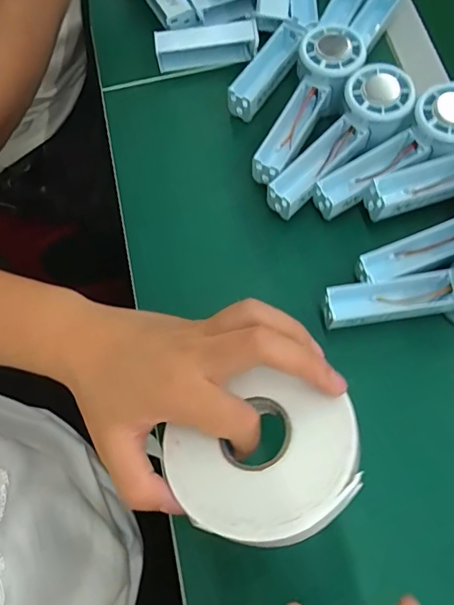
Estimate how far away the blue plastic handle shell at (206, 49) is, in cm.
47.1
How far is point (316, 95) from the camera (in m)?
0.396
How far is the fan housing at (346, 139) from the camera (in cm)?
40.4
